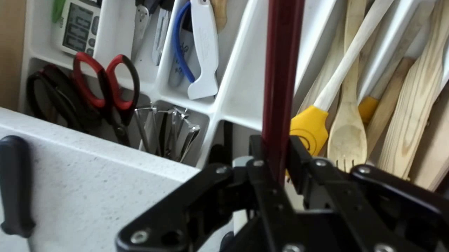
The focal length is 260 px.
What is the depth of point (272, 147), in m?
0.157
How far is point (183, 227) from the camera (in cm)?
8.8
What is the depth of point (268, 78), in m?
0.140
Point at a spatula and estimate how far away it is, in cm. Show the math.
Pixel: (283, 70)
Edges: (264, 91), (293, 92)
Size in pixels = √((293 − 264)² + (92 − 91)²) = 29 px
Real size ≈ 1.6 cm
Depth = focal length × real size ÷ size in pixels = 260 × 1.6 ÷ 29 = 14.3 cm
